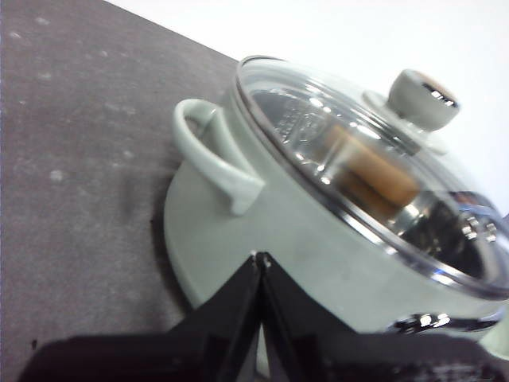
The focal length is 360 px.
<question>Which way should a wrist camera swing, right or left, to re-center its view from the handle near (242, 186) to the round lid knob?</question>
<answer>Right.</answer>
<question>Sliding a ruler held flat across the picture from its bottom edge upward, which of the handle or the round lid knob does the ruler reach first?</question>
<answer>The handle.</answer>
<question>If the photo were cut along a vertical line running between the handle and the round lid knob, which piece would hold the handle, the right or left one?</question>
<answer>Left.</answer>
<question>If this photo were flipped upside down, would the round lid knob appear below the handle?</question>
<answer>Yes.</answer>
